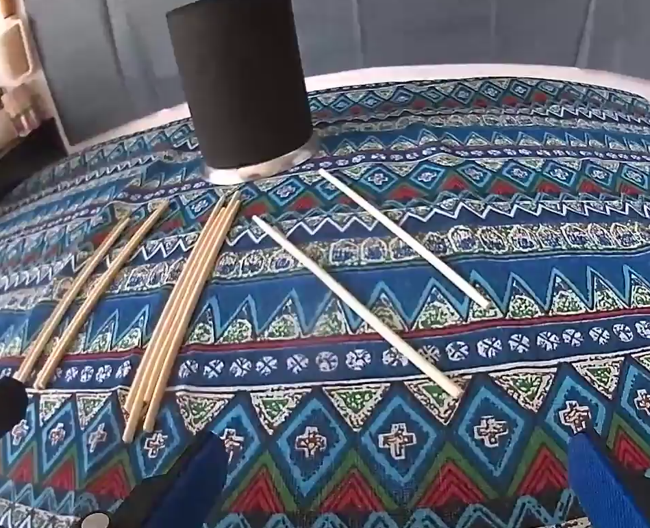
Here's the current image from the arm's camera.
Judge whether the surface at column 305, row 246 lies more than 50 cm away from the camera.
no
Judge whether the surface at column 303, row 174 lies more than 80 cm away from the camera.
no
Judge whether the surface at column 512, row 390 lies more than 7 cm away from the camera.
yes
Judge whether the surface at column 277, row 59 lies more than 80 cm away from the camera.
no
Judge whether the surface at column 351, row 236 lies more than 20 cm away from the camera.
yes
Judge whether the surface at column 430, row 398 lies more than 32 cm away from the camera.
no
